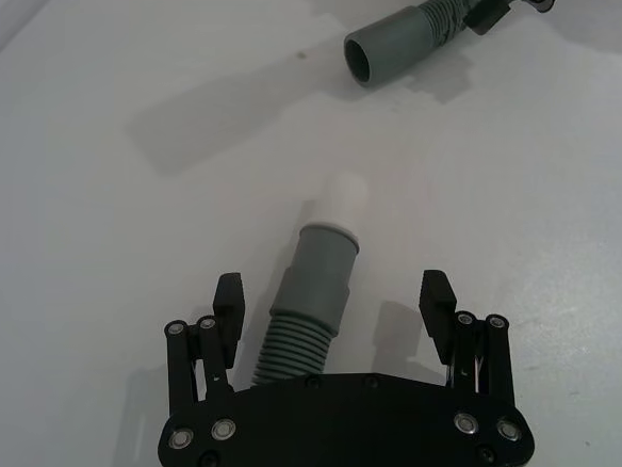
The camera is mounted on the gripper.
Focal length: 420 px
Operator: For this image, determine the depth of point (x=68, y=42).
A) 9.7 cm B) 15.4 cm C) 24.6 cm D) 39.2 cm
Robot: C
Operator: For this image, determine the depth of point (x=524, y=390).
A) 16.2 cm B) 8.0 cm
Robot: A
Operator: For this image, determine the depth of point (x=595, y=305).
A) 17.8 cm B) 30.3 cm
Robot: A
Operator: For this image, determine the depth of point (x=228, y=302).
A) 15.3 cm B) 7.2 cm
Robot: A
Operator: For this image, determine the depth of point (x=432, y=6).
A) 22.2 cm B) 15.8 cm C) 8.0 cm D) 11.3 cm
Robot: A
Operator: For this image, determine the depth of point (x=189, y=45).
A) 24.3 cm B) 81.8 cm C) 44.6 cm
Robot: A
